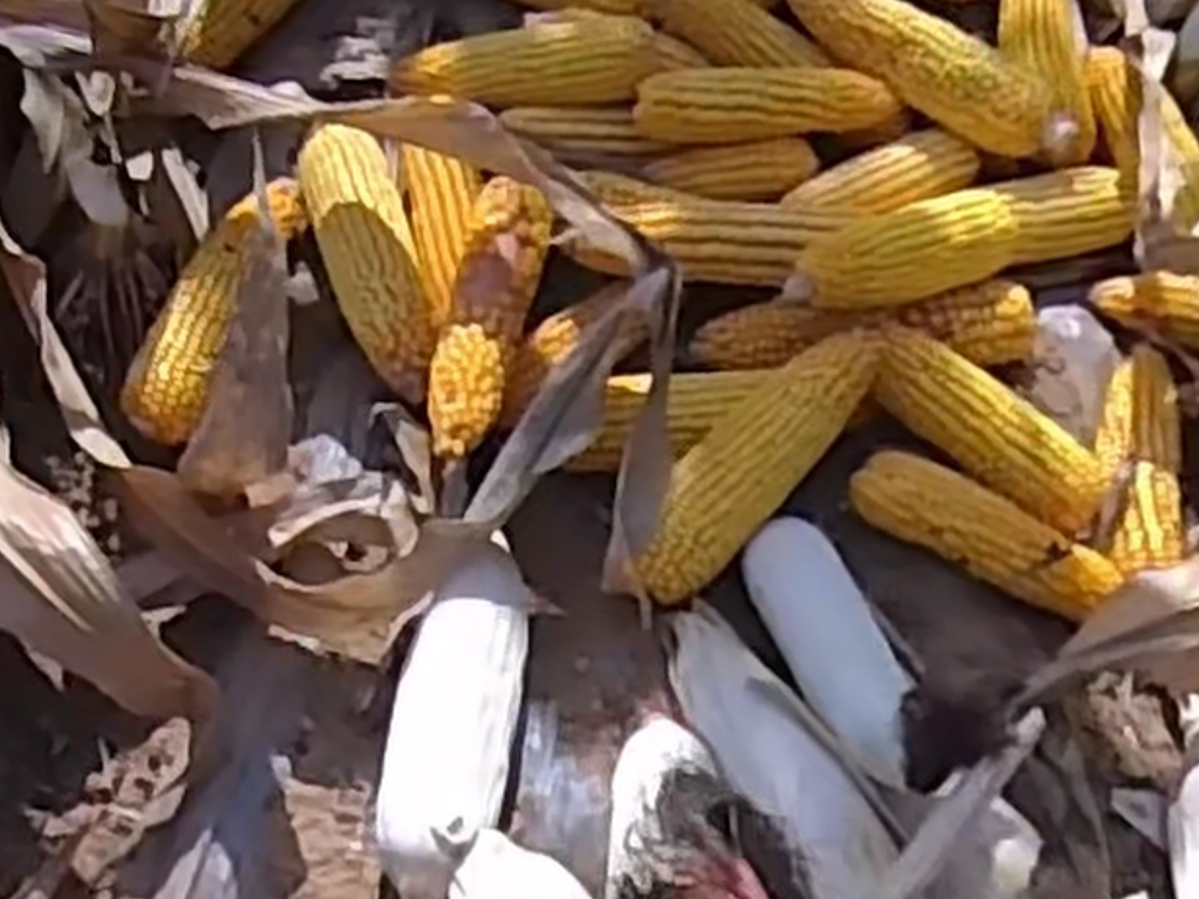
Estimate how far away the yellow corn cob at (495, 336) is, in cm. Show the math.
Endpoints: (523, 184), (447, 460)
Physical size: about 16.7 cm
Apparent size = sqrt((523 - 447)^2 + (460 - 184)^2) = 286 px
Focal length: about 1490 px
Depth = focal length * physical size / apparent size = 1490 * 16.7 / 286 = 87.0 cm
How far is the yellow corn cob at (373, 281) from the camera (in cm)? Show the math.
Endpoints: (330, 124), (413, 403)
Physical size: about 17.9 cm
Apparent size = sqrt((413 - 330)^2 + (403 - 124)^2) = 291 px
Depth = focal length * physical size / apparent size = 1490 * 17.9 / 291 = 91.7 cm
